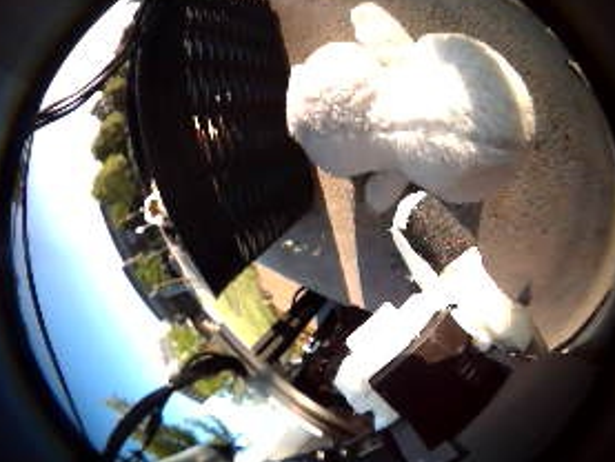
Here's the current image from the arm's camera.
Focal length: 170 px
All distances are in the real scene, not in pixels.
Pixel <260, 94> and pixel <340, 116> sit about 92 millimetres from each other.
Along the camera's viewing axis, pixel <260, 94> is 112 millimetres out.
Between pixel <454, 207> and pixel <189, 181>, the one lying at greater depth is pixel <454, 207>.
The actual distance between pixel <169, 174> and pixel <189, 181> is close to 12 millimetres.
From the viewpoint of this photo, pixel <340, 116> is 67 millimetres away.
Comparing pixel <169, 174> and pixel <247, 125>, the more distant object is pixel <247, 125>.
